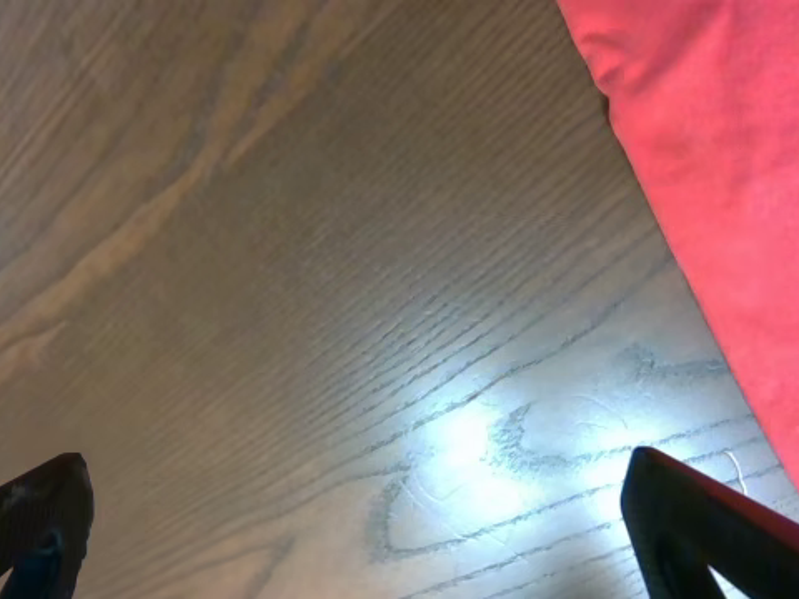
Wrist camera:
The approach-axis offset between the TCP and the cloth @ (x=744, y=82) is 14.5 cm.
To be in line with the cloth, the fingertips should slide 14.6 cm right.
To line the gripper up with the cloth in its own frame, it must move 6.1 cm up.
